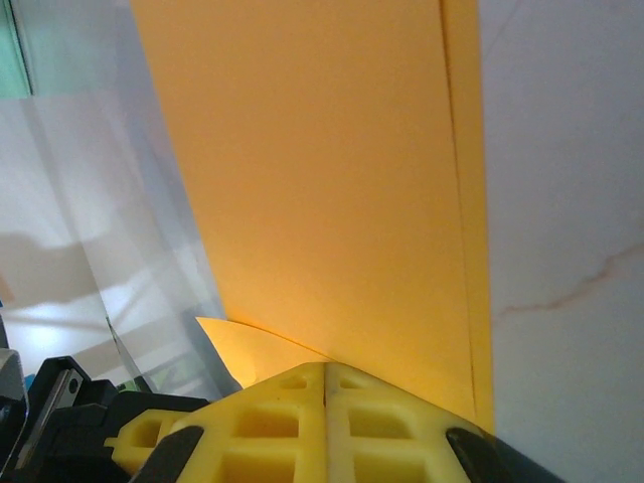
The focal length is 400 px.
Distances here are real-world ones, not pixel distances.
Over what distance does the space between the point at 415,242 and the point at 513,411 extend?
28 mm

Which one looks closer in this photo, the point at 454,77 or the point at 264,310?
the point at 454,77

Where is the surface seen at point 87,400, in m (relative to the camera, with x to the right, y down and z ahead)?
(-0.107, 0.073, 0.179)

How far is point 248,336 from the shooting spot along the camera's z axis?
0.395 ft

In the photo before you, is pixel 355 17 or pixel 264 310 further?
pixel 264 310

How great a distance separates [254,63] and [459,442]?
0.07 m

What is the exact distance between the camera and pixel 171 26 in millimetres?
96

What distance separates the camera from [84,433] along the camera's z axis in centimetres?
14.5

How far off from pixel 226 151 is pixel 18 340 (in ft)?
2.33

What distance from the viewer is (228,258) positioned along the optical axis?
11.7 cm

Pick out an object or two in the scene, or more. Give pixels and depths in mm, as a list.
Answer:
- paper (332, 171): 69 mm

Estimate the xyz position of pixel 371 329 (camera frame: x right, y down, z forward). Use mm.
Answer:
(10, 17, 76)

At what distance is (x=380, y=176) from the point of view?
61 millimetres

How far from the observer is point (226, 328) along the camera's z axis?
130mm

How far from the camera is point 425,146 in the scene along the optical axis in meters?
0.05

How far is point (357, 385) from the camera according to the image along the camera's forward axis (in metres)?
0.08

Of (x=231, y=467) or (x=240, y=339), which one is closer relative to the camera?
(x=231, y=467)
